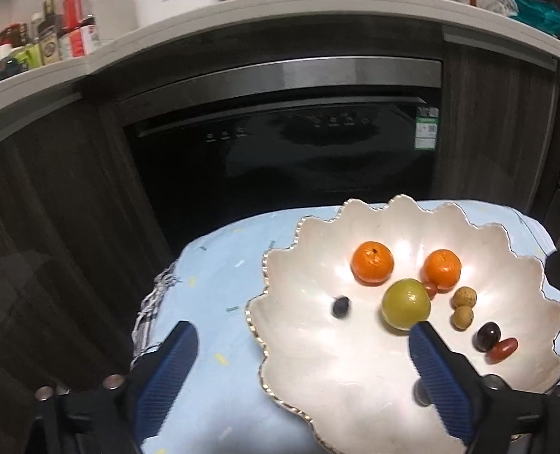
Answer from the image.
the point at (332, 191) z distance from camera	54 centimeters.
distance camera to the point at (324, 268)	29 centimeters.
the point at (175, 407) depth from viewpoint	20 centimeters.
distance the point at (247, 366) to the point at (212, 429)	7 centimeters.
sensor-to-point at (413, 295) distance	22 centimeters.
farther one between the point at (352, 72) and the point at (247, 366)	The point at (352, 72).
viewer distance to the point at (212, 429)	19 centimeters.
